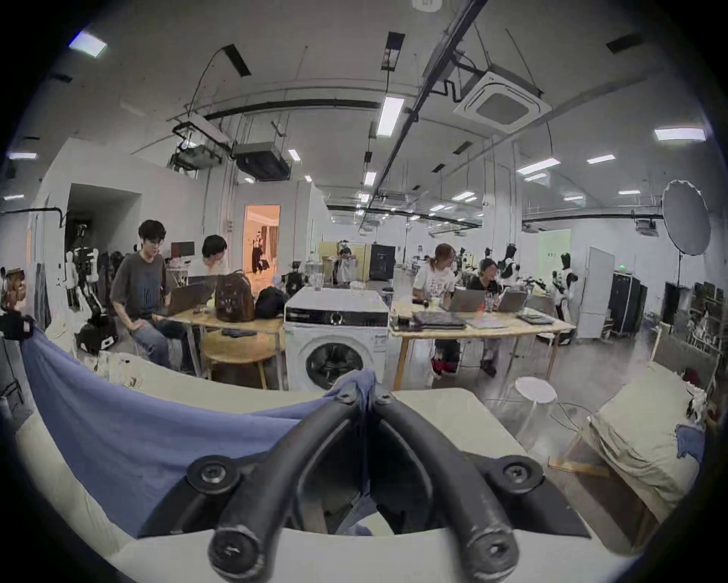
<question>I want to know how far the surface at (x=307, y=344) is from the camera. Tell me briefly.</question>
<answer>In camera coordinates, the surface at (x=307, y=344) has a depth of 116.7 centimetres.</answer>
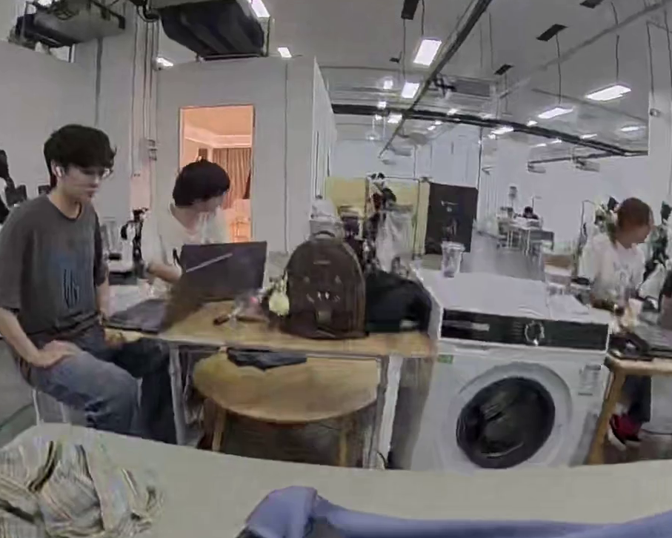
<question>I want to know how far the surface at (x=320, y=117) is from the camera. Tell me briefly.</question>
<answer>In camera coordinates, the surface at (x=320, y=117) has a depth of 633.1 centimetres.</answer>
